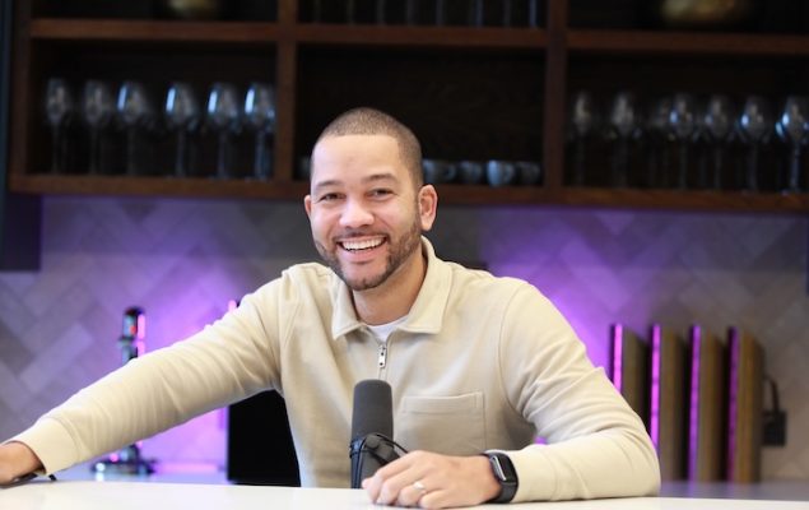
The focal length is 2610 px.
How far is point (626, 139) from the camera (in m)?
5.609
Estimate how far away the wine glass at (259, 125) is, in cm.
563.7
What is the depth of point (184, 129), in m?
5.660
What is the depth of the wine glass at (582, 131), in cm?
559.0
